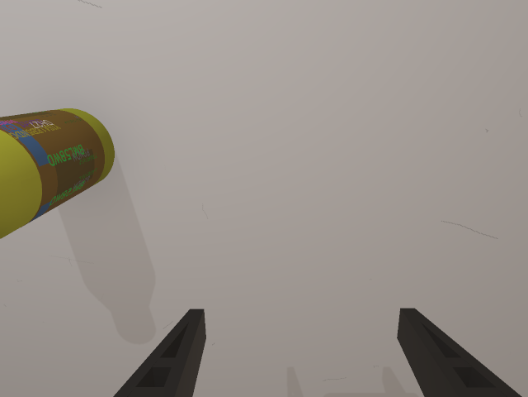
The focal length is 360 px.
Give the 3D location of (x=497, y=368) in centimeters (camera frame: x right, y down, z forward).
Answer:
(19.3, 14.0, 29.5)

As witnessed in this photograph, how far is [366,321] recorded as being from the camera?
0.938ft

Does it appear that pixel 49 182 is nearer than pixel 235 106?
Yes

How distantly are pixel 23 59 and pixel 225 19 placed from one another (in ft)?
0.441

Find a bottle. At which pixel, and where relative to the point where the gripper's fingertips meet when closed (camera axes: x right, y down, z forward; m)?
(48, 162), offset (-0.121, -0.062, 0.055)

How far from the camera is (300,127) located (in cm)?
23.9

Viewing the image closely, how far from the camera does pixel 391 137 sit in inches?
9.40

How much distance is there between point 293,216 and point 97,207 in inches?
5.68

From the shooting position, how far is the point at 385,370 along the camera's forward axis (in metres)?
0.300

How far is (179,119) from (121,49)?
0.055 meters

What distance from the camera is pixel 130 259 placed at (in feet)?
0.907

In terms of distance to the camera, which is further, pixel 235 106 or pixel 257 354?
pixel 257 354

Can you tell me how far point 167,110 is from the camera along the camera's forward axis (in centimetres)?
23.9

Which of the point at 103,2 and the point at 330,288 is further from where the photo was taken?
the point at 330,288

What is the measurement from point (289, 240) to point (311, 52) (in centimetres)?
13.0

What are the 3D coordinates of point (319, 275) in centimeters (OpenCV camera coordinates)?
(4.3, 5.9, 27.4)

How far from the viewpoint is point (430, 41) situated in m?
0.219

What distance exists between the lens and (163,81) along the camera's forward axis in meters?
0.233
